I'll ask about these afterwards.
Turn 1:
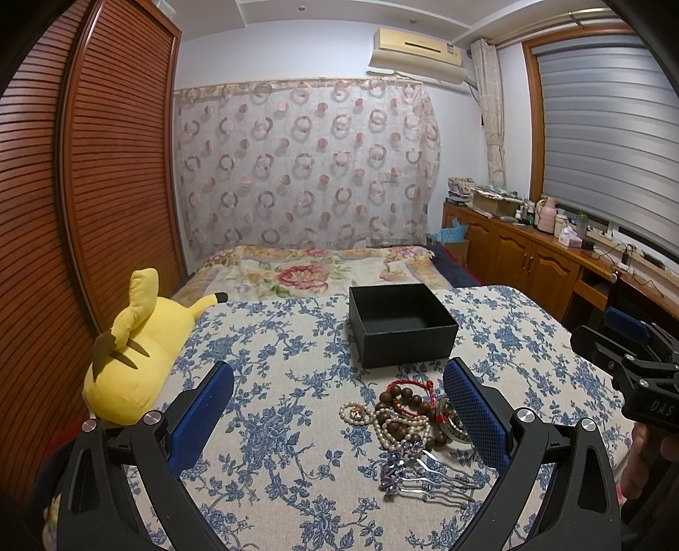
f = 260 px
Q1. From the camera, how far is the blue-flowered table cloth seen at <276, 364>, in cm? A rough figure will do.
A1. around 33cm

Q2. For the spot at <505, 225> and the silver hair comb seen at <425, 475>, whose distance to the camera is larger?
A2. the spot at <505, 225>

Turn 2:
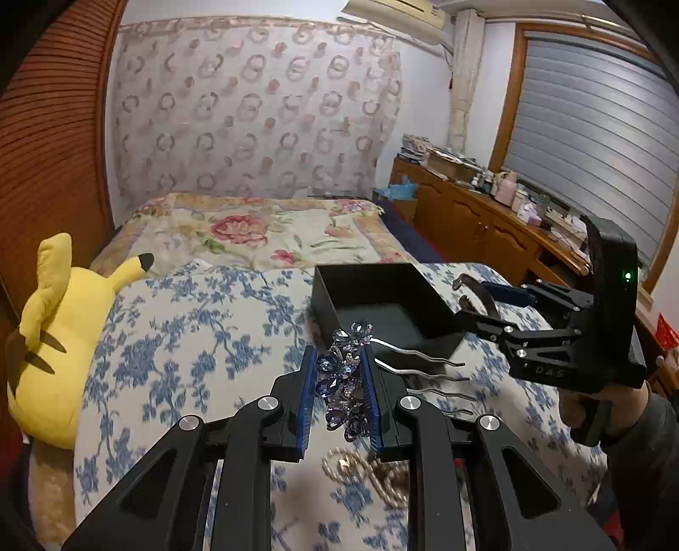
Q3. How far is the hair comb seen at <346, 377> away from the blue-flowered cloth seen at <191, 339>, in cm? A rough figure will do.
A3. around 20cm

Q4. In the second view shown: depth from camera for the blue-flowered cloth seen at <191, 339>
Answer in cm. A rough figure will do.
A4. around 24cm

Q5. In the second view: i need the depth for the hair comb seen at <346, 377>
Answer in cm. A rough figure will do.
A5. around 12cm

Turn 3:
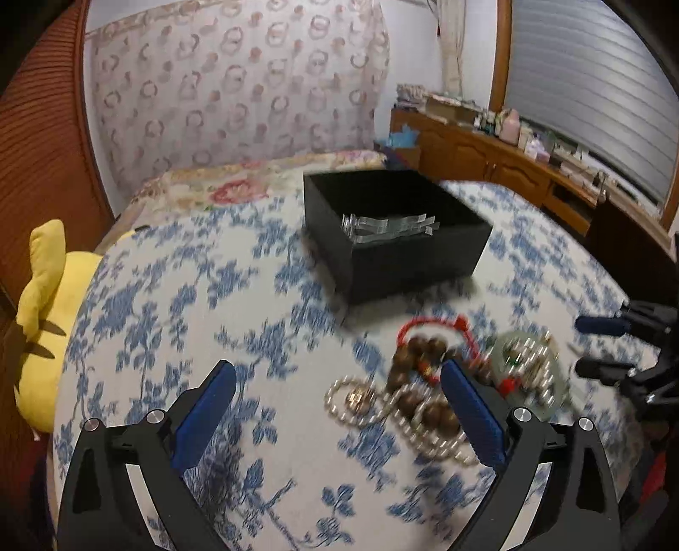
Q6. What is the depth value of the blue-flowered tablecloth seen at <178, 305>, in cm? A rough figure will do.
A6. around 19cm

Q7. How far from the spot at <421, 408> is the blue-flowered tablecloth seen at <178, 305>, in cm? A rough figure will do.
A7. around 19cm

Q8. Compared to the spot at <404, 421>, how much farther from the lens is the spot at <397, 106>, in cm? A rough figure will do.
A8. around 172cm

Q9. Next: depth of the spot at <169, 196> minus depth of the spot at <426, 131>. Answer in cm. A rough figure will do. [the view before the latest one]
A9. around -96cm

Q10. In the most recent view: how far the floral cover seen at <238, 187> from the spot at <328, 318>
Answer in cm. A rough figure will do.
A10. around 105cm

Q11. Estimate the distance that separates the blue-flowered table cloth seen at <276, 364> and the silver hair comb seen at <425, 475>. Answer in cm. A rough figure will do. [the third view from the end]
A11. around 23cm

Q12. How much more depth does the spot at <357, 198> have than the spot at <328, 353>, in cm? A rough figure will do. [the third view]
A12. around 10cm

